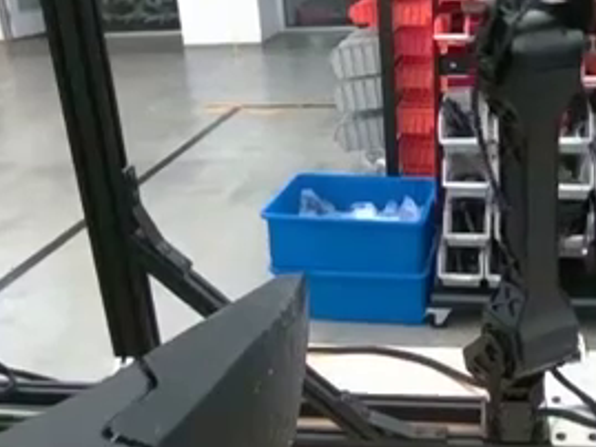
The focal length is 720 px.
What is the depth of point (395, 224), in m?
2.29
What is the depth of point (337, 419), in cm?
68.8
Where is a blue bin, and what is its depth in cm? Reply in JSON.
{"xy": [317, 242], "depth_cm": 236.0}
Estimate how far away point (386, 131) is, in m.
2.65
